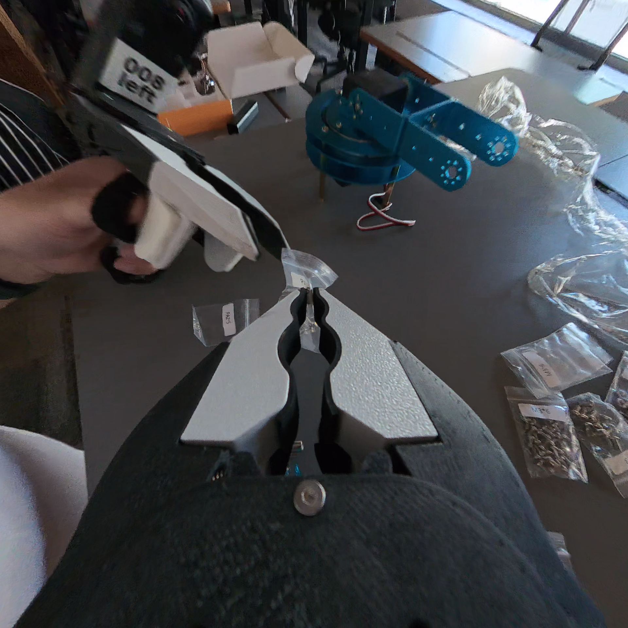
What is the depth value of the spot at [594, 252]?
26.9 centimetres or so.
What's the distance to the spot at [35, 188] from the camera position?
Close to 16.9 centimetres.
Determine whether the spot at [370, 79] or the spot at [549, 423] is closer to the camera.
The spot at [549, 423] is nearer the lens.
depth from camera for the spot at [297, 134]
The camera is 36.6 centimetres from the spot at [297, 134].
